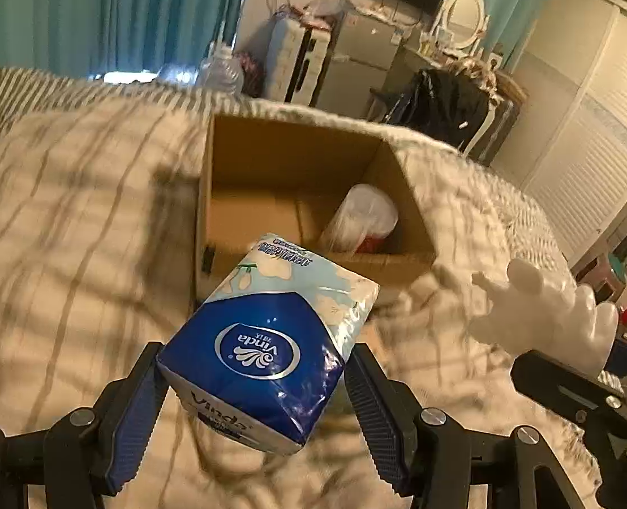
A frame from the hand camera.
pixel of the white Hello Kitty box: white Hello Kitty box not visible
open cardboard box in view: yes
